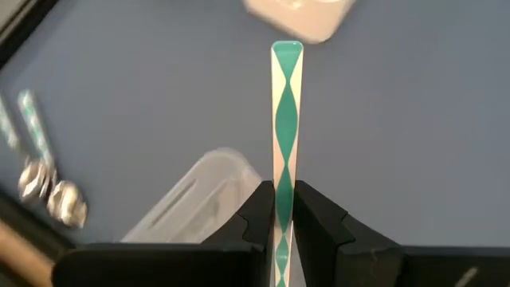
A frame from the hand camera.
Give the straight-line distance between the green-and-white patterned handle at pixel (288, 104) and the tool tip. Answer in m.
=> approx. 0.043 meters
